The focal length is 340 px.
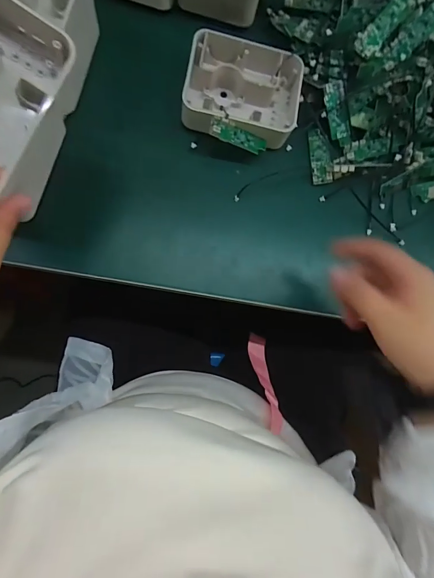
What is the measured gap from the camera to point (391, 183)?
16.38 inches

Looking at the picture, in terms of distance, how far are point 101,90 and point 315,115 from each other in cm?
25.2

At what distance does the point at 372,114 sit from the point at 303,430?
0.422 m

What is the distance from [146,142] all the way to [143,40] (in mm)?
133

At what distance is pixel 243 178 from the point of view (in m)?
0.407

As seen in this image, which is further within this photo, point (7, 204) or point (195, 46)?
point (195, 46)

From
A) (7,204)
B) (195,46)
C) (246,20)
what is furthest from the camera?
(246,20)

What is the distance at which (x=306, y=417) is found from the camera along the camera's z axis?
1.615 ft

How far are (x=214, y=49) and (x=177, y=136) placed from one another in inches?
4.35

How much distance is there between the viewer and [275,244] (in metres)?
0.404

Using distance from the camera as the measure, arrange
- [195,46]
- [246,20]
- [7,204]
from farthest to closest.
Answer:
[246,20], [195,46], [7,204]

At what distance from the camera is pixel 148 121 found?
0.391 meters

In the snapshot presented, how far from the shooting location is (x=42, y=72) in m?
0.252

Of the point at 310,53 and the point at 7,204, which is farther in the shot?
the point at 310,53

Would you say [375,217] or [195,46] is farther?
[375,217]

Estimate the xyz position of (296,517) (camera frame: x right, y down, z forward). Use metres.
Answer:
(0.054, 0.155, 0.232)

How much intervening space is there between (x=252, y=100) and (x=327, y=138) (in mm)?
101

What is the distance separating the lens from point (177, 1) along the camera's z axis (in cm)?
40.9

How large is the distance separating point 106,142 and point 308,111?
0.796 ft

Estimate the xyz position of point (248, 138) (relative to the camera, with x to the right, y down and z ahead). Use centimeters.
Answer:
(3.5, -16.9, 38.5)

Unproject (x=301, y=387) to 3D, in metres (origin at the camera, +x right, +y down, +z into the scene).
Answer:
(0.124, 0.145, 0.503)

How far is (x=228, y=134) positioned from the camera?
37.3cm

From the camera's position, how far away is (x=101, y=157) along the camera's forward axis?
1.245ft
